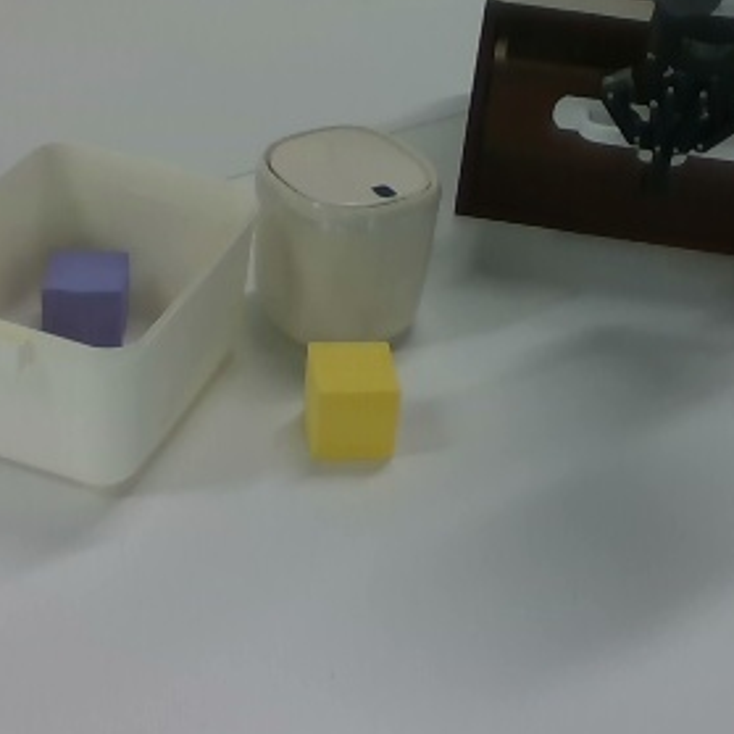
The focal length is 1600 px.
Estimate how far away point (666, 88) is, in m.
1.20
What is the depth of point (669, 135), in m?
1.25
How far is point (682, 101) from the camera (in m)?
1.21
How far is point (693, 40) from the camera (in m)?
1.15
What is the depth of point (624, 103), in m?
1.22
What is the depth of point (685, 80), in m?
1.20
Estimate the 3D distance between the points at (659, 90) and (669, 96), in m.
0.01
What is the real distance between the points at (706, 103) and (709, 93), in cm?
1.0
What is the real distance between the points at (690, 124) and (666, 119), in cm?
1.9
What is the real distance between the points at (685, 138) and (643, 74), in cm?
6.8
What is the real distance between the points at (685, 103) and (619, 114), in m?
0.05
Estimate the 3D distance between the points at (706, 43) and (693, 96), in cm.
6.4
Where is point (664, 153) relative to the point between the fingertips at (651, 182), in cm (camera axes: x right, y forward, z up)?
0.5, -2.9, 2.1
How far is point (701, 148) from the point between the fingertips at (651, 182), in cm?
5.6
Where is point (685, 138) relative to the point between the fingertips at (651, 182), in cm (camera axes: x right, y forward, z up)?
1.8, -4.5, 3.2
